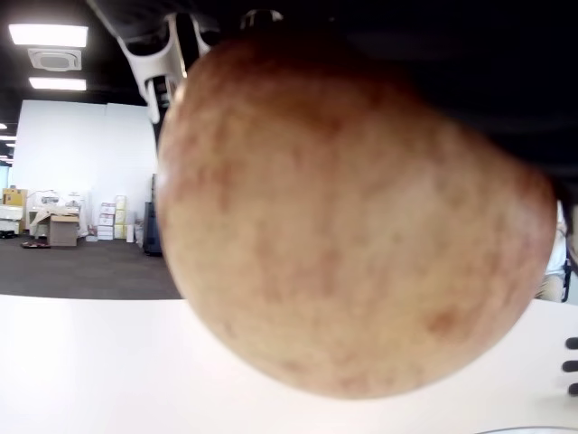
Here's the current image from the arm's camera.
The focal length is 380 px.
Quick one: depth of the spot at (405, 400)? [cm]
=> about 28.1 centimetres
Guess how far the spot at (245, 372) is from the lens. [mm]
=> about 340 millimetres
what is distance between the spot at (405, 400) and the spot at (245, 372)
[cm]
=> about 15.3 centimetres
